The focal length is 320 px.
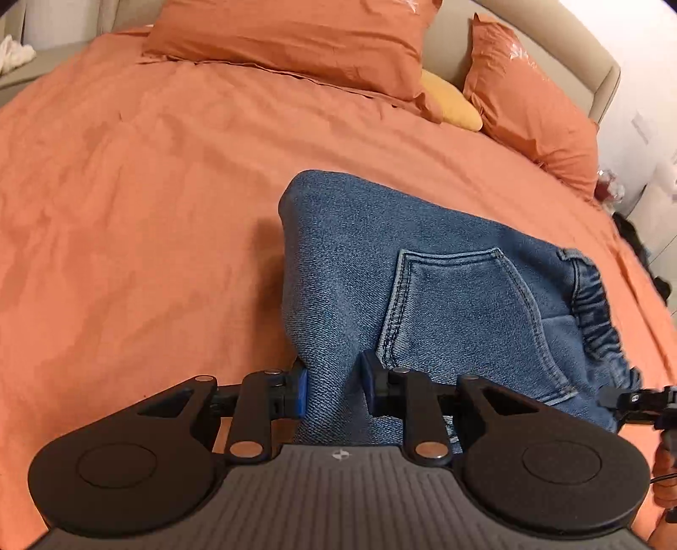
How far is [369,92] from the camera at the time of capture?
557 mm

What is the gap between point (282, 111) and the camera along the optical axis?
0.392m

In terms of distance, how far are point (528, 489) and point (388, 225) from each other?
168mm

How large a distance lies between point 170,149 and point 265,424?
0.306 meters

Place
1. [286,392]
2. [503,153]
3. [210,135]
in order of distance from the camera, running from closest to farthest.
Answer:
1. [286,392]
2. [210,135]
3. [503,153]

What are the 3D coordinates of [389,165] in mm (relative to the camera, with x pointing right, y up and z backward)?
(55, 155, -390)

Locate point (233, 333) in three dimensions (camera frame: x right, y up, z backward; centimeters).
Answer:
(-7.2, -3.2, -18.3)

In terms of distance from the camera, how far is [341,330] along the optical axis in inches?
5.41

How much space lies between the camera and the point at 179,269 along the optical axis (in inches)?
7.53

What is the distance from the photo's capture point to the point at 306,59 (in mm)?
491

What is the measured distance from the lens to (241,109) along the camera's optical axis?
35.9cm

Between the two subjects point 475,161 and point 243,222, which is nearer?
point 243,222

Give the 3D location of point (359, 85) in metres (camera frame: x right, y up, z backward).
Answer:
(0.023, 0.406, -0.548)

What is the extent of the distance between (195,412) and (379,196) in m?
0.175

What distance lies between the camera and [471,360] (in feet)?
0.531

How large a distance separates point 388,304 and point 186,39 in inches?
25.37

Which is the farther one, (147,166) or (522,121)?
(522,121)

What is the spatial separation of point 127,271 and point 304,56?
0.541 meters

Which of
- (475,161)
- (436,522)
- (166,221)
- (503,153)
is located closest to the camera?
(436,522)

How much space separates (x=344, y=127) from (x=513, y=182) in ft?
1.218

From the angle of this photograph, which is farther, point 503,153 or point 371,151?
point 503,153

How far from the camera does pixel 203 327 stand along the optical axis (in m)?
0.176

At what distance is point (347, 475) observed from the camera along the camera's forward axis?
52 mm
